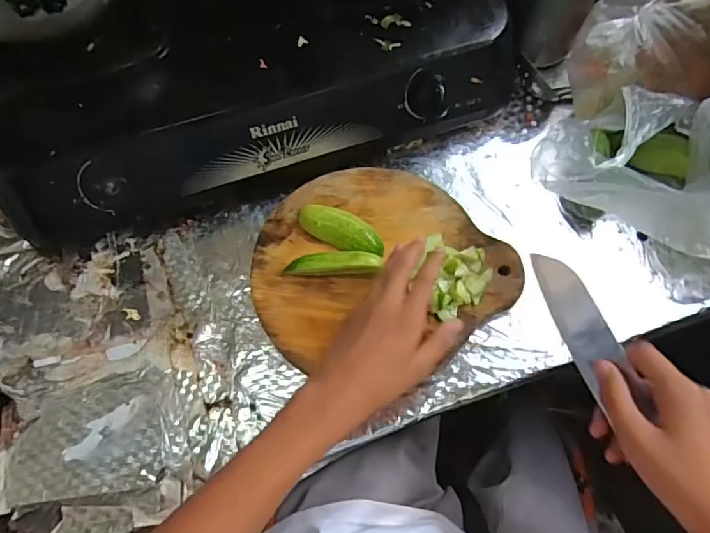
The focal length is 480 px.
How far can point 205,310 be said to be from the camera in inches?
19.80

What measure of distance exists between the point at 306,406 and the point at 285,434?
26 mm

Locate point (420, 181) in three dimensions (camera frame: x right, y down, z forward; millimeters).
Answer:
(74, -96, 547)

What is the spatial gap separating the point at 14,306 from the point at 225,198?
245mm

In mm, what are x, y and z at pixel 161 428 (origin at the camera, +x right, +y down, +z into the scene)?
(-178, 149, 447)

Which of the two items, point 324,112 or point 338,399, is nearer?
point 338,399

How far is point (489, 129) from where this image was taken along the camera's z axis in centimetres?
61.1

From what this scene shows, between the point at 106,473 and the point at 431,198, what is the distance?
415 millimetres

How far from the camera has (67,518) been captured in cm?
41.0

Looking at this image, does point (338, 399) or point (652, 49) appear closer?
point (338, 399)

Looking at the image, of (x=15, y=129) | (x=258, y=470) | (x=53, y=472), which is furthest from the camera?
(x=15, y=129)

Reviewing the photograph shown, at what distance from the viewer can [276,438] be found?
35.9cm

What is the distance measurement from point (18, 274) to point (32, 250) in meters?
0.032

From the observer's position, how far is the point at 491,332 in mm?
483

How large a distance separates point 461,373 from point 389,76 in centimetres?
31.9

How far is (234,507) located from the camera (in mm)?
332

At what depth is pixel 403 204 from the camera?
0.532 metres

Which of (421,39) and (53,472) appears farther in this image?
(421,39)

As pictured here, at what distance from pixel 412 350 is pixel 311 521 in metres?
0.180

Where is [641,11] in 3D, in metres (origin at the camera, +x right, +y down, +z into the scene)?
(0.314, -0.280, 0.532)

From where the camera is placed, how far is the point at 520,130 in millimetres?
610

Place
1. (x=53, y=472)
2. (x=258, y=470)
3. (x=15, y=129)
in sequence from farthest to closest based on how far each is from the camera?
(x=15, y=129)
(x=53, y=472)
(x=258, y=470)

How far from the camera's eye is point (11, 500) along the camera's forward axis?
0.423 m
